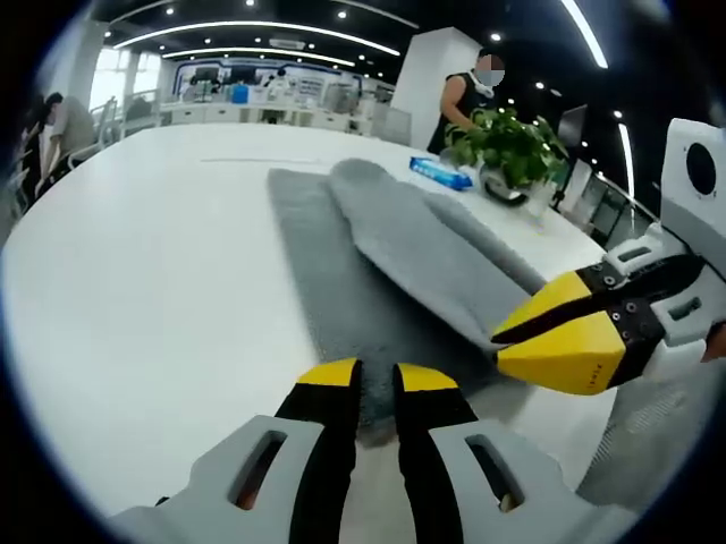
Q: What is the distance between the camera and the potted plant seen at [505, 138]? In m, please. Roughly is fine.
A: 0.53
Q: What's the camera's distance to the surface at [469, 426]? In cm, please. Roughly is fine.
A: 6
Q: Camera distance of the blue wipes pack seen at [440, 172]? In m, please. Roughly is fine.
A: 0.57
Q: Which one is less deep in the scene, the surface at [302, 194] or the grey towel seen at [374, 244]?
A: grey towel seen at [374, 244]
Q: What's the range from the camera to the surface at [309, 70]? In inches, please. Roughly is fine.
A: 167
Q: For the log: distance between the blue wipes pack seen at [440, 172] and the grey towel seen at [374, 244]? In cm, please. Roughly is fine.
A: 46
